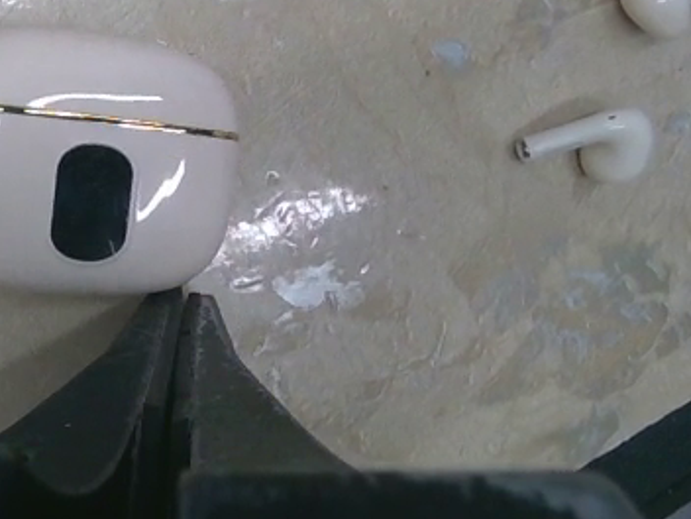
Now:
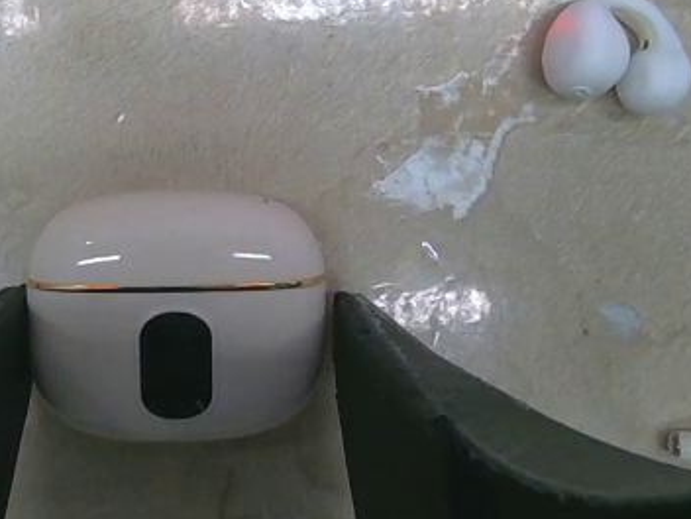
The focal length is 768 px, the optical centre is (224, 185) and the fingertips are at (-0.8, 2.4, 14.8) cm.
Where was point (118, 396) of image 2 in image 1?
[27, 232]
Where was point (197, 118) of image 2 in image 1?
out of view
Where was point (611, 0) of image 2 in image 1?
out of view
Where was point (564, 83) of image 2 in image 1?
out of view
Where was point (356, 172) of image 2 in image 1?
out of view
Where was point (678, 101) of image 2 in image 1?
out of view
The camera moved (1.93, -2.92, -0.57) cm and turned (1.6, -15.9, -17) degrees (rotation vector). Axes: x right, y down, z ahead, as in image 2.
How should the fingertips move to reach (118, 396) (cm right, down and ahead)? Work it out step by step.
In image 1: (27, 232)
Lens distortion: small
Corrected for the turn = (27, 232) rotated by (-1.6, 15.9, 17) degrees = (233, 225)
Shift in y = 225 − 396 = -171 px
Pixels from centre = 225 − 185 = 40 px
Depth = (focal length × move down − pixels from centre × move ahead) / shift = (768 × (-2.92) − 40 × (-0.57)) / (-171) = (-2242.56 − (-22.8)) / (-171) = -2219.76 / (-171) = 13.0 cm
Right of the camera = (x − centre x) × depth / focal length = (118 − 224) × 13.0 / 768 = -1.8 cm
Down from the camera = (y − centre y) × depth / focal length = (396 − 185) × 13.0 / 768 = 3.6 cm
From the fingertips = (right, down, depth) − fingertips = (-1.8, 3.6, 13.0) − (-0.8, 2.4, 14.8) = (-1.0, 1.2, -1.8) cm
Would closing now pinch that exact spot? yes
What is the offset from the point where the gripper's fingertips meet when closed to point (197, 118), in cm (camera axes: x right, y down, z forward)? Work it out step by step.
In image 1: out of view, so can't triangulate
Depth by eye ≈ 14.9 cm
Right of the camera = (x − centre x) × depth / focal length = (197 − 224) × 14.9 / 768 = -0.5 cm
Down from the camera = (y − centre y) × depth / focal length = (118 − 185) × 14.9 / 768 = -1.3 cm
From the fingertips = (right, down, depth) − fingertips = (-0.5, -1.3, 14.9) − (-0.8, 2.4, 14.8) = (0.3, -3.7, 0.1) cm
Would closing now pinch that exact spot? no
